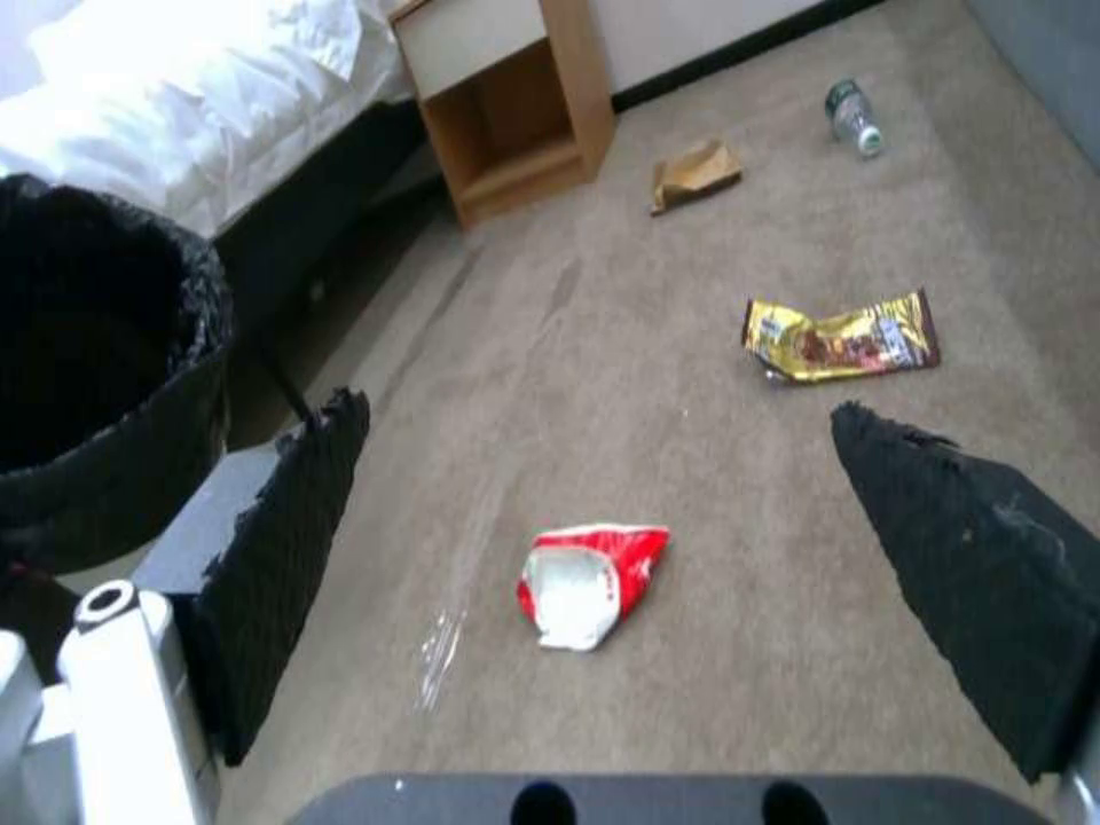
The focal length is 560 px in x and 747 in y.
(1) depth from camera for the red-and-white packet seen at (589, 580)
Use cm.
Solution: Maybe 55.2 cm.
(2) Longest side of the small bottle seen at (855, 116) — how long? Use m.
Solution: 0.141 m, roughly.
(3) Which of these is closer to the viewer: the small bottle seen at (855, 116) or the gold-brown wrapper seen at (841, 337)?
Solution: Should be the gold-brown wrapper.
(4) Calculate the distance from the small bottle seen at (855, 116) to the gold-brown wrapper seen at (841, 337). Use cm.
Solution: About 46.0 cm, straight-line.
